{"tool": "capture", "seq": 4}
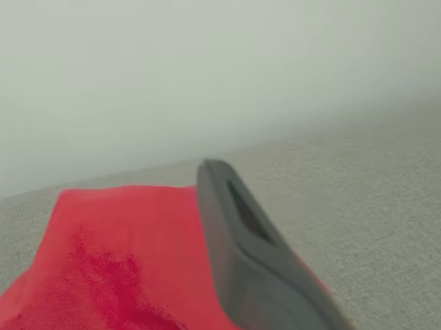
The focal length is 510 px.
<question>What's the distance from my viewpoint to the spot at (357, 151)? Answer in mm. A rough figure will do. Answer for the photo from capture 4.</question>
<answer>517 mm.</answer>
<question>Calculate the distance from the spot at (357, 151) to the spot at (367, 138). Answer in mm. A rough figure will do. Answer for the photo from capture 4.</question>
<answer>26 mm.</answer>
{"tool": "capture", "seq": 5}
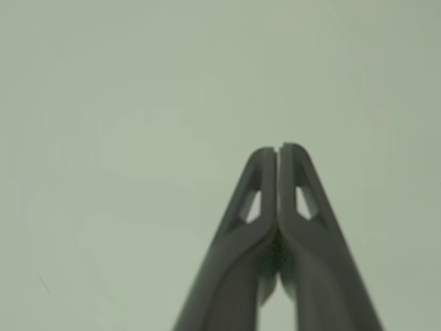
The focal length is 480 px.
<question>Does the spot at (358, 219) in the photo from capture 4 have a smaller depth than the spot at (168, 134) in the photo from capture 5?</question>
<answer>Yes.</answer>
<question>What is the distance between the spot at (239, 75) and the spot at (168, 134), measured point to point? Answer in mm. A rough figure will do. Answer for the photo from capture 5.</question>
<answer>108 mm.</answer>
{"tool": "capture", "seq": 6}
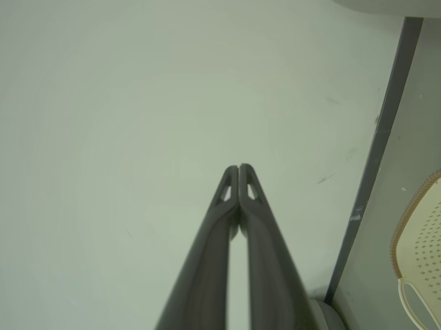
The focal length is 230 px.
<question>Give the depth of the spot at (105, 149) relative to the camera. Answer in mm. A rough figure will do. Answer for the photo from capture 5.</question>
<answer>570 mm.</answer>
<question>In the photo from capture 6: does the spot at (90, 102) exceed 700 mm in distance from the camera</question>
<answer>No.</answer>
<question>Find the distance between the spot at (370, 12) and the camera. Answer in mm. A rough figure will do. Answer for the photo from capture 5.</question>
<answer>529 mm.</answer>
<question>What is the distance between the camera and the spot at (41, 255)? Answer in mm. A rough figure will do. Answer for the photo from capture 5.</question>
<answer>636 mm.</answer>
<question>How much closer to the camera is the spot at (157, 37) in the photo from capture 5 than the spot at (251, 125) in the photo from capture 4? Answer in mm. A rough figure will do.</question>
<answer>110 mm.</answer>
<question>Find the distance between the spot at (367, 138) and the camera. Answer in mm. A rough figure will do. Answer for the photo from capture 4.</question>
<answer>535 mm.</answer>
